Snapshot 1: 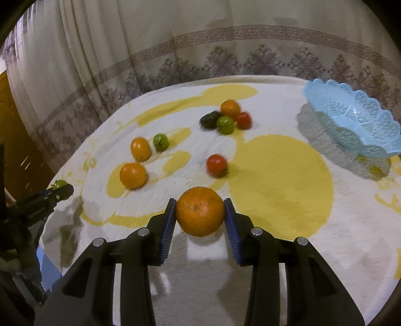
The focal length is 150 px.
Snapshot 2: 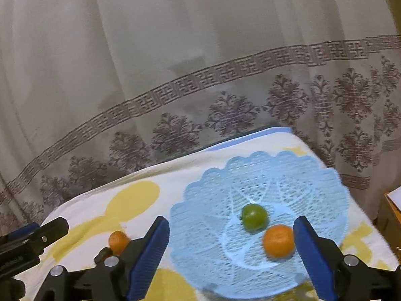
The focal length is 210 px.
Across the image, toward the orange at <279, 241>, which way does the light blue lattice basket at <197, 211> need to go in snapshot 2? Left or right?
Right
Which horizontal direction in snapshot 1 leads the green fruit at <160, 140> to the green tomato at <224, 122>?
Right
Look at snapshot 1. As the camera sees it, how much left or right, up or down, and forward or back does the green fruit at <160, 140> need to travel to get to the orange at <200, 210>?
6.2 cm to the right, 6.9 cm down, 14.1 cm back
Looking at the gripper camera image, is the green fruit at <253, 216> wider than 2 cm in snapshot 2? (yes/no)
Yes
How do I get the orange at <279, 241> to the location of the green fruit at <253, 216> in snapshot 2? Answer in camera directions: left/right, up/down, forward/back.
2.3 cm to the left, 1.7 cm up, 4.1 cm forward
